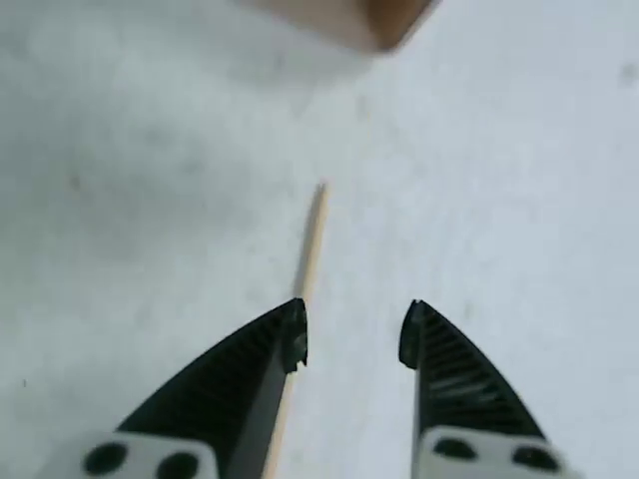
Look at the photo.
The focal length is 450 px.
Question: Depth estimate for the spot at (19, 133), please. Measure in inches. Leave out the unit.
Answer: 7.2

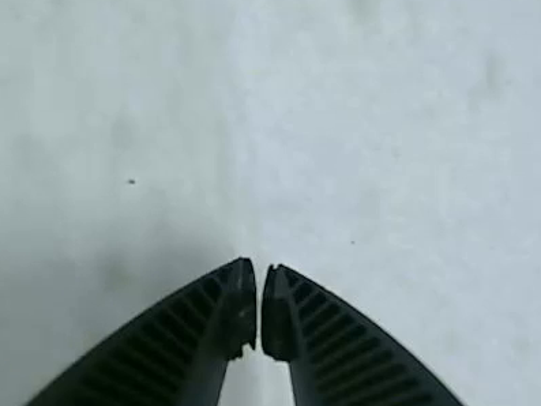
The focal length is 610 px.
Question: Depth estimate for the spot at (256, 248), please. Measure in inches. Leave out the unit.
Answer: 5.6

